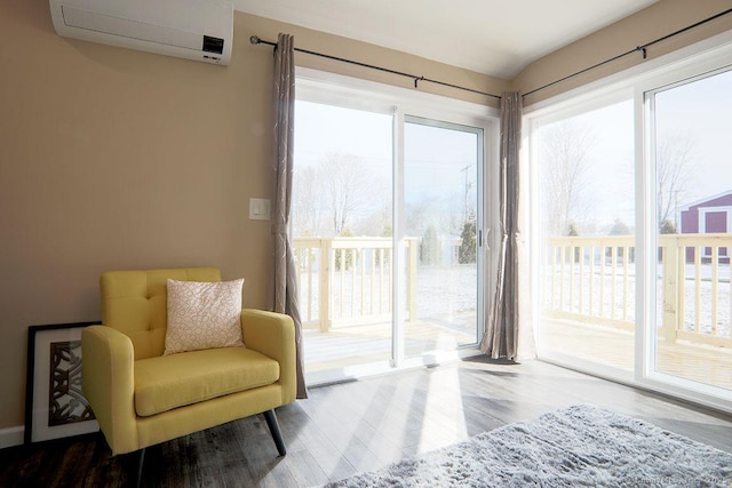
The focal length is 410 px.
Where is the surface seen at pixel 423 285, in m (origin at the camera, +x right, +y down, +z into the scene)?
(0.49, 0.35, 3.43)

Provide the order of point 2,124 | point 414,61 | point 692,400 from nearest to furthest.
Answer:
point 2,124
point 692,400
point 414,61

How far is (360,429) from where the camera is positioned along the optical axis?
2148 millimetres

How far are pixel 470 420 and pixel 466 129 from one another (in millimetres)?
2473

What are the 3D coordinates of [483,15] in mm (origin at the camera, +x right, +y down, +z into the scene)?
(813, -1587, 2820)

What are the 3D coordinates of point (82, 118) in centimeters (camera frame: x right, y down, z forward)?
(-153, -68, 220)

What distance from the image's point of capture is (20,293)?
2072 mm

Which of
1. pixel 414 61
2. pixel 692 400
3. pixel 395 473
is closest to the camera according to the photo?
pixel 395 473

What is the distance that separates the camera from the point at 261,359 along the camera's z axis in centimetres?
190

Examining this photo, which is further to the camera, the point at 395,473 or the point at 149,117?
the point at 149,117

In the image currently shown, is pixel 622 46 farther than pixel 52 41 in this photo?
Yes

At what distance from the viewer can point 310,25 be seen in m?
2.78

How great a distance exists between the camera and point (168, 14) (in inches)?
83.7

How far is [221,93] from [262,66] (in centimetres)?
34

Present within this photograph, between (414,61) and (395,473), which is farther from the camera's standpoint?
(414,61)

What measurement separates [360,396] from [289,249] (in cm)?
106

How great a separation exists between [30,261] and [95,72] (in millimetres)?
1064

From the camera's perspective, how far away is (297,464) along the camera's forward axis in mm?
1808

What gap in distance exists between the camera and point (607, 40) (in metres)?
2.89

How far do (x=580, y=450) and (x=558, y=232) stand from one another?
204cm

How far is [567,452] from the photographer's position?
1851mm

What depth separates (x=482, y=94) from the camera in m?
3.56

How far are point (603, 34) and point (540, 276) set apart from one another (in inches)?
75.0
